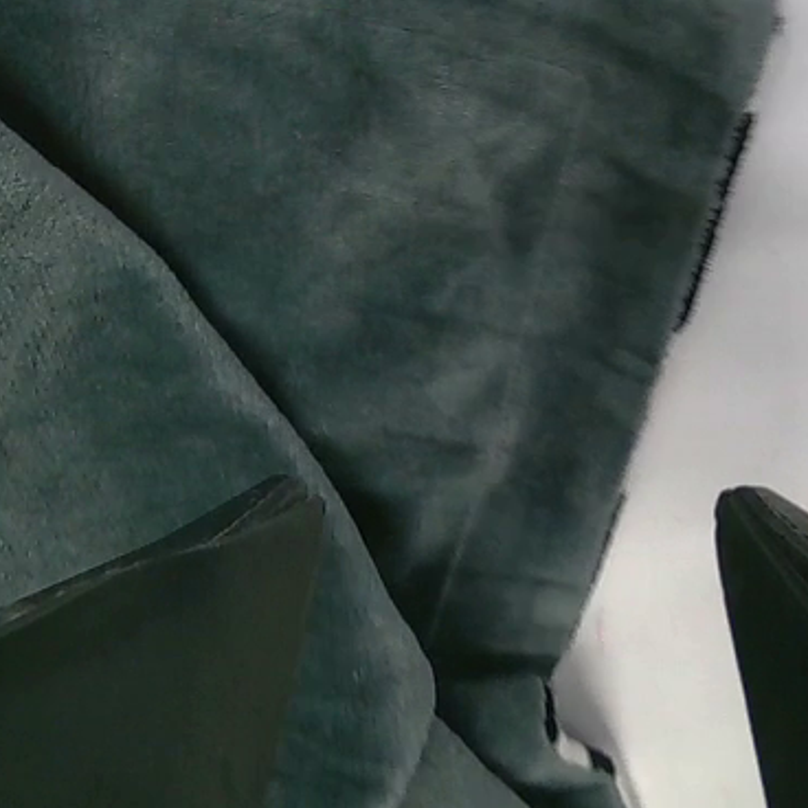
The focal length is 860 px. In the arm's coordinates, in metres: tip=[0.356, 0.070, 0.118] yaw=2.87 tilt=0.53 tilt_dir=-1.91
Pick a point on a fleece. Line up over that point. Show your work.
Fleece: at (242, 176)
Going straight down, the gripper lands at: (508, 353)
Gap right in the image ~ -0.070 m
Gap up in the image ~ 0.049 m
Image right, in the arm's axes = (cos(yaw), sin(yaw)) = (cos(2.87), sin(2.87)) = (-0.963, 0.268)
Image up, in the arm's axes = (-sin(yaw), cos(yaw)) = (-0.268, -0.963)
Move = gap right * image right + gap up * image up = -0.070 * (-0.963, 0.268) + 0.049 * (-0.268, -0.963) = (0.054, -0.066) m
Goal = tip + move = (0.356, 0.070) + (0.054, -0.066) = (0.410, 0.004) m
Distance to move = sqrt(0.054**2 + (-0.066)**2) = 0.085 m
Lined up before the move (within 0.02 m)? 0.085 >= 0.02, so no
